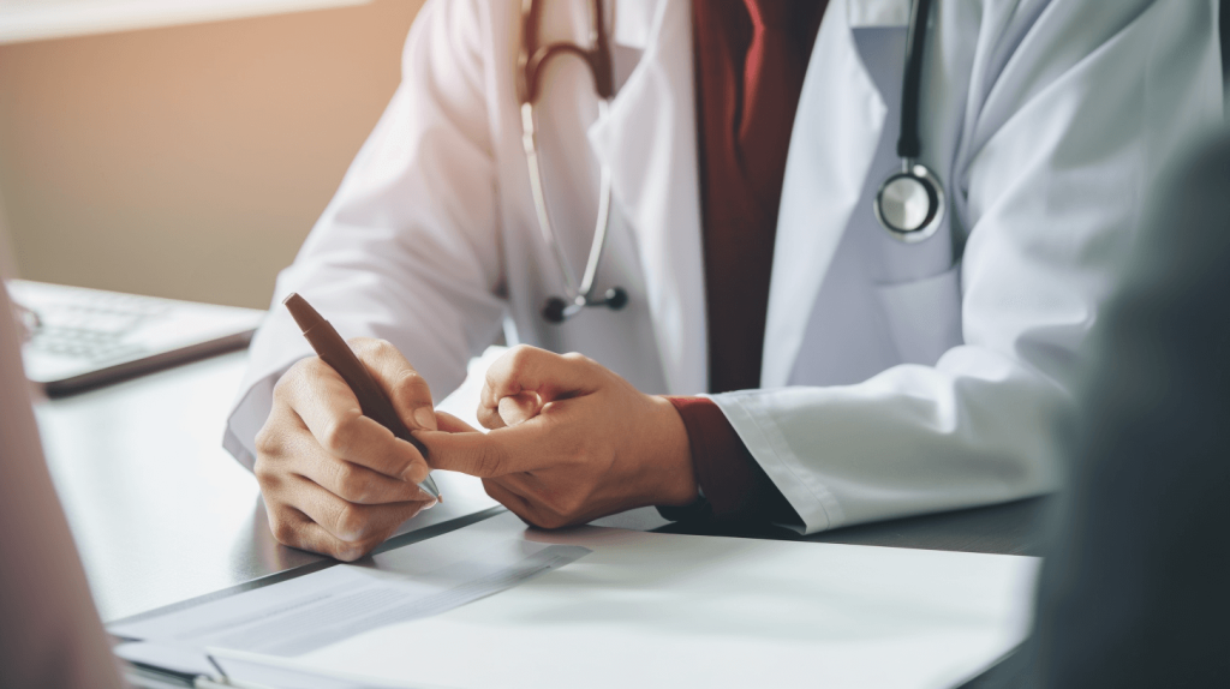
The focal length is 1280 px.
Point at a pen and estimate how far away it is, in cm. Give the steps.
Location: (353, 376)
Endpoints: (292, 293), (440, 498)
Span in pixels = √((440 − 292)² + (498 − 293)²) = 253 px
Real span ≈ 11.0 cm
Depth = focal length × real span ÷ span in pixels = 1280 × 11.0 ÷ 253 = 55.7 cm
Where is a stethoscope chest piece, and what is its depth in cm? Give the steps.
Location: (911, 204)
Endpoints: (906, 243), (917, 163)
Span in pixels = √((917 − 906)² + (243 − 163)²) = 81 px
Real span ≈ 4.5 cm
Depth = focal length × real span ÷ span in pixels = 1280 × 4.5 ÷ 81 = 71.1 cm
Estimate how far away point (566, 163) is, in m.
0.877
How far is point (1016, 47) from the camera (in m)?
0.693
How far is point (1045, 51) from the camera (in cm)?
66.8
